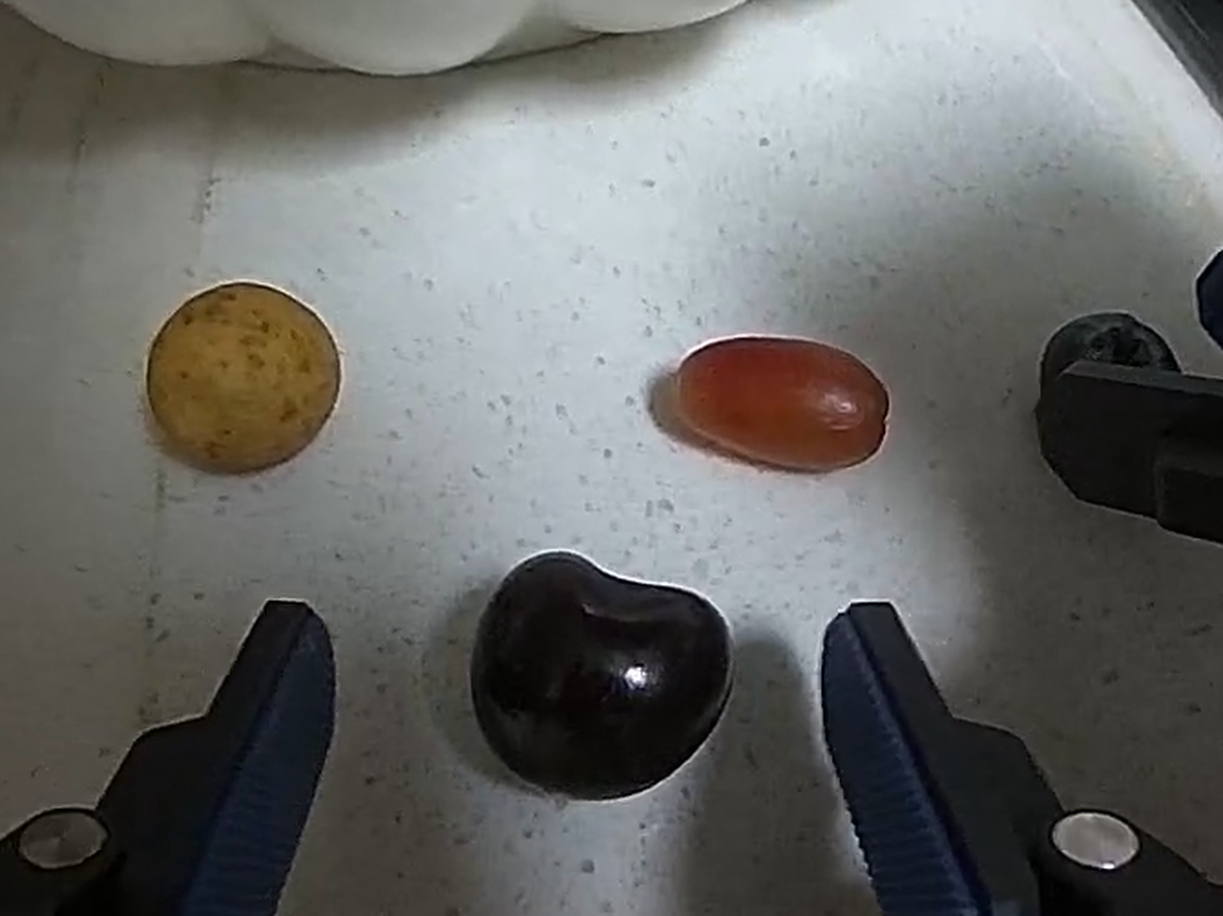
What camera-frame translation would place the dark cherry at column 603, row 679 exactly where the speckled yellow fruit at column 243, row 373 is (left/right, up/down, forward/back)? 4.7 centimeters to the left / 3.2 centimeters up / 2.9 centimeters forward.
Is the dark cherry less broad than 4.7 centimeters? Yes.
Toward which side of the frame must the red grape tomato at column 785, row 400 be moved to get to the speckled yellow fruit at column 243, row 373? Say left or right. Left.
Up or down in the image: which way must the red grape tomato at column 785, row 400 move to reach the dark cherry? Down.
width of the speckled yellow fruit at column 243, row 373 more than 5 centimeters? No.
